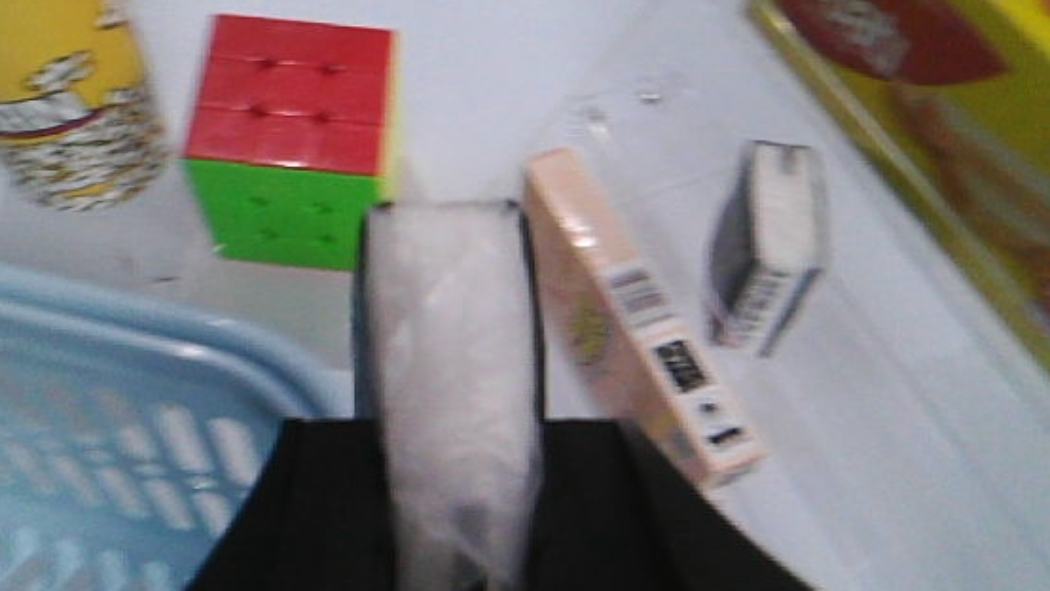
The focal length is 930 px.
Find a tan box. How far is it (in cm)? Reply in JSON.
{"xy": [643, 366], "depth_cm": 36.9}
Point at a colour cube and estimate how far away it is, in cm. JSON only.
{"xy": [292, 127], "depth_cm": 40.9}
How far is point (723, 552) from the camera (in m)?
0.08
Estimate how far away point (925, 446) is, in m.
0.45
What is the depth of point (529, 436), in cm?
10.1
